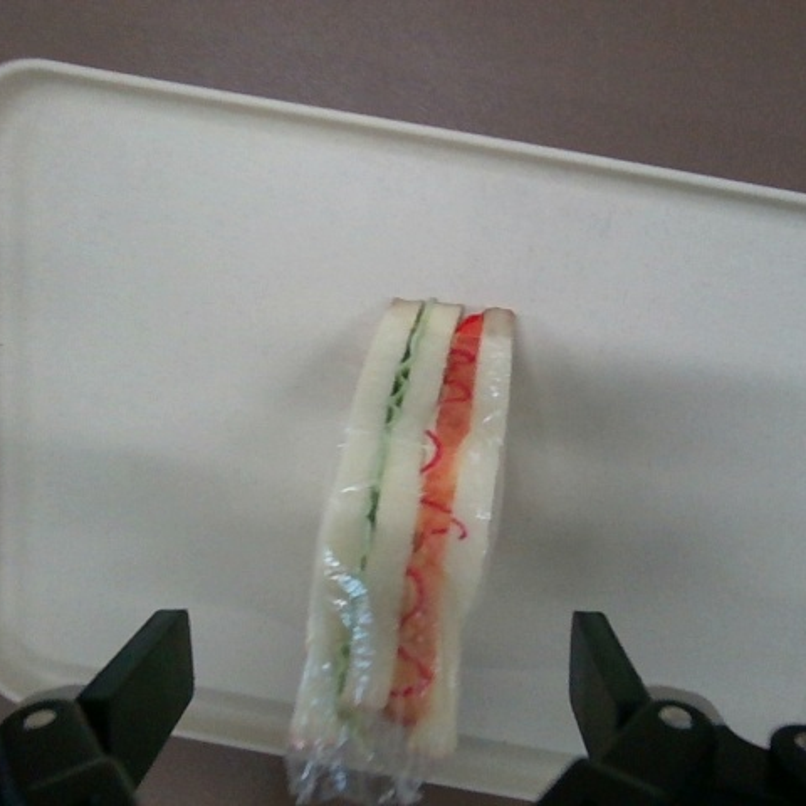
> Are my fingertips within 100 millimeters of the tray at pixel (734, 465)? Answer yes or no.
No
